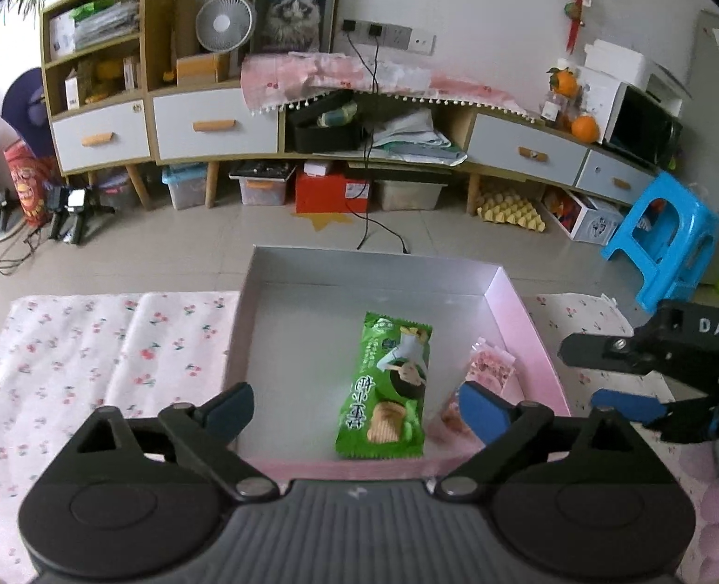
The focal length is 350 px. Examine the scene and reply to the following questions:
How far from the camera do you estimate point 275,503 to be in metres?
0.05

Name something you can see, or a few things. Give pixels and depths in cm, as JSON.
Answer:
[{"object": "open box", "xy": [522, 310], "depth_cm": 29.6}]

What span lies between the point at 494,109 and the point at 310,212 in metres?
0.64

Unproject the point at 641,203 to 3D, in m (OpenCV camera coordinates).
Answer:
(1.055, -0.345, 0.945)

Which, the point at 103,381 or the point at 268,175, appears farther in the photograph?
the point at 268,175

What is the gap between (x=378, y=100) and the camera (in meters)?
0.92

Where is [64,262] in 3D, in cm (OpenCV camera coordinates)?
(-90.3, -10.4, 77.2)

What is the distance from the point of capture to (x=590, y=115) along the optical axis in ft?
2.96

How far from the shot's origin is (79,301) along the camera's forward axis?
0.914 feet

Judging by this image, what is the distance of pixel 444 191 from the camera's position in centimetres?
122.2

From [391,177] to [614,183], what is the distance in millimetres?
905

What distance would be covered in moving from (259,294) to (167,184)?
2.843 feet

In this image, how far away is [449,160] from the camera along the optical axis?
92.5 cm

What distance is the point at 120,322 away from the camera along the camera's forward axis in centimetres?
27.1

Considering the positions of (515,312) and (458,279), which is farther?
(458,279)

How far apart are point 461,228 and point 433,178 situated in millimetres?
191

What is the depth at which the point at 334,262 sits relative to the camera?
32.1cm

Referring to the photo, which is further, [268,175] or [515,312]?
[268,175]
